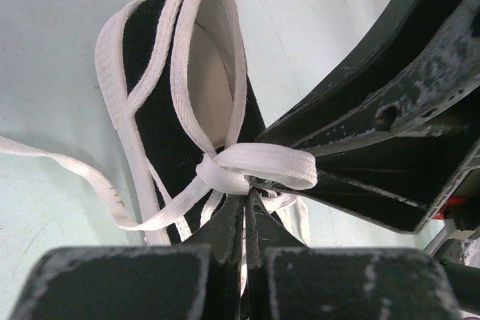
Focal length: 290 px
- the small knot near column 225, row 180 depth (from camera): 12 centimeters
